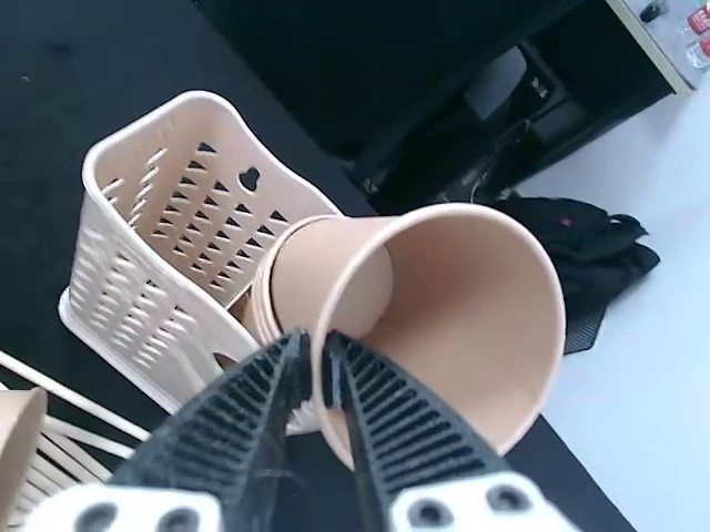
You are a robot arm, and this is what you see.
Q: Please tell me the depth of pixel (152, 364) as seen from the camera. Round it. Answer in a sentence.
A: That's 0.27 m.
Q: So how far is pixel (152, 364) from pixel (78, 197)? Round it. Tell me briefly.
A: Around 0.12 m.
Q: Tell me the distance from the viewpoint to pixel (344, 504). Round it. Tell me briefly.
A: About 0.34 m.
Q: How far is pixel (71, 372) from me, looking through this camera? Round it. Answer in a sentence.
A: It's about 0.28 m away.
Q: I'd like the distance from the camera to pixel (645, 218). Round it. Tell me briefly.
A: Estimated at 0.91 m.
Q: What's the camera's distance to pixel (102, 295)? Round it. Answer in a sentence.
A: I'd estimate 0.24 m.
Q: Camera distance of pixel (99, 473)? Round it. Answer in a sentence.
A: It's about 0.27 m away.
